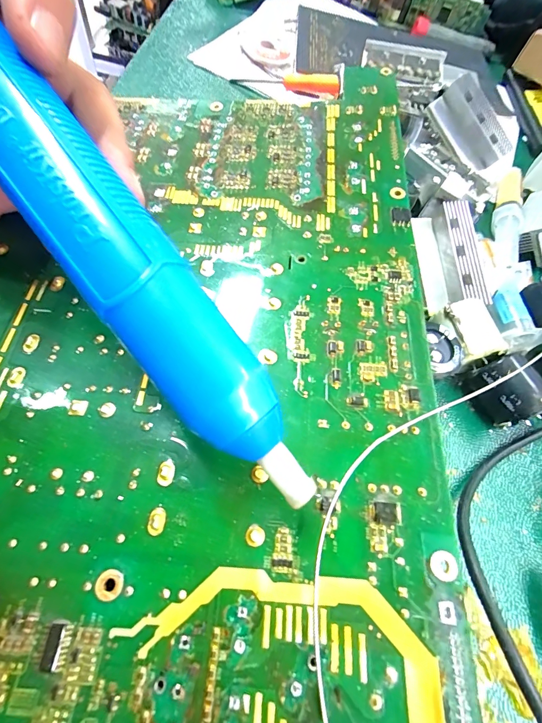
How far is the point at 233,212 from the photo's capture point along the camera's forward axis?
159 millimetres

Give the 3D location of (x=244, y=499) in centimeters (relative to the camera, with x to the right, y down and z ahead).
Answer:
(-0.8, 4.3, 10.6)

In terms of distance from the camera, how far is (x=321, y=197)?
16.1 centimetres

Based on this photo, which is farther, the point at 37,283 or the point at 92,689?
the point at 37,283

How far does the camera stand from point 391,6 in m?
0.42

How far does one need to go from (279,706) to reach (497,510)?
13.8 cm

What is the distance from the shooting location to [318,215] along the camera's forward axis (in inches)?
6.17

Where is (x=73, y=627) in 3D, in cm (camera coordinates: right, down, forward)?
(-5.2, 7.1, 9.0)

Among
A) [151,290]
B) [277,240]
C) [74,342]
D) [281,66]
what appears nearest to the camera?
[151,290]

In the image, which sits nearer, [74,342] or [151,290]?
[151,290]

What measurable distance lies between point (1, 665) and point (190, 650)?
4.8 cm

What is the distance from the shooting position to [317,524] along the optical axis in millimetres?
103

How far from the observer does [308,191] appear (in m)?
0.16

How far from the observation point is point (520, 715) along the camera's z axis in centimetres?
13.3

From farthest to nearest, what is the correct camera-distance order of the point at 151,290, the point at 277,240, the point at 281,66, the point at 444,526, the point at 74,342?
the point at 281,66 → the point at 277,240 → the point at 74,342 → the point at 444,526 → the point at 151,290

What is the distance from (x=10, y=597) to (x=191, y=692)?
0.06 m

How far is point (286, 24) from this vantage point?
13.93 inches

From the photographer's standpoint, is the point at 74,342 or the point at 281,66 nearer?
the point at 74,342

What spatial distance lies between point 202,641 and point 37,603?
0.152ft

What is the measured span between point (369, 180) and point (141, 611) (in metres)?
0.19

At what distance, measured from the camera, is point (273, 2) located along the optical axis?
1.218ft

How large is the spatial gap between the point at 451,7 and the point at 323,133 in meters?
0.41

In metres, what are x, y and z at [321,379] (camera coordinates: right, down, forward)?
(0.018, 0.007, 0.123)
